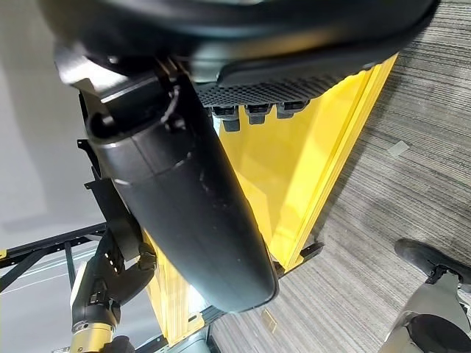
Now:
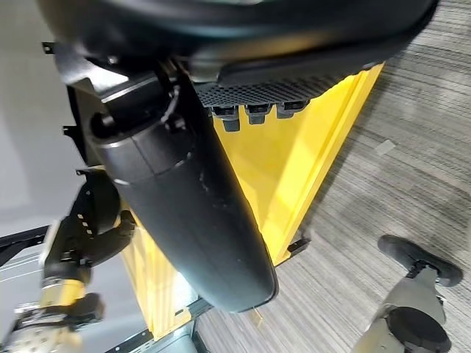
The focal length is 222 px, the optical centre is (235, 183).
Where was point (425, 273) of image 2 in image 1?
[445, 279]
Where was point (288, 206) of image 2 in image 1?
[299, 211]
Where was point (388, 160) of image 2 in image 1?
[402, 162]
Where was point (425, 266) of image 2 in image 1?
[446, 271]
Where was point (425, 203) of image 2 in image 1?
[443, 205]
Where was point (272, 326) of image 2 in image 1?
[287, 332]
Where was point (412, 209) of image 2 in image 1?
[430, 211]
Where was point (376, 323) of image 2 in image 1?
[396, 332]
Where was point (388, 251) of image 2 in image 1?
[405, 255]
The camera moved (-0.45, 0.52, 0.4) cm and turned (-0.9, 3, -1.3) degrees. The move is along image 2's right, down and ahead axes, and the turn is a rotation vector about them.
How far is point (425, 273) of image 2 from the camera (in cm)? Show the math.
Same point in image 1: (445, 279)
Lens distortion: small
Corrected for the turn = (445, 279) rotated by (0.9, -3, 1.3) degrees = (421, 275)
Parallax in x = 421 - 425 = -4 px, too small to triangulate
Estimated depth ≈ 53.4 cm
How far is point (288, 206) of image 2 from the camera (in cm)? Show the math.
Same point in image 1: (299, 211)
Lens distortion: small
Corrected for the turn = (299, 211) rotated by (0.9, -3, 1.3) degrees = (286, 208)
Parallax in x = 286 - 288 = -2 px, too small to triangulate
Estimated depth ≈ 52.2 cm
